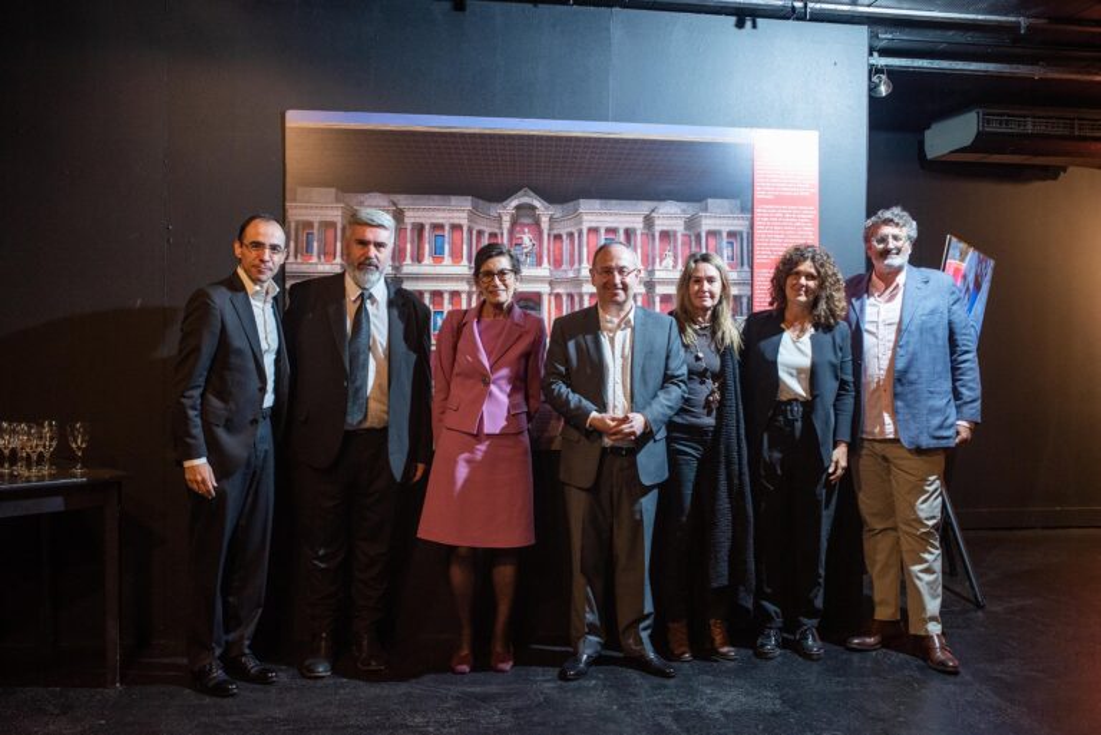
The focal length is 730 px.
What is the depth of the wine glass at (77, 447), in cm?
332.8
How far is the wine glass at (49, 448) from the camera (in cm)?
330.3
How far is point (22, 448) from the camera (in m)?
3.229
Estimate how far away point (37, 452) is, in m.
3.256
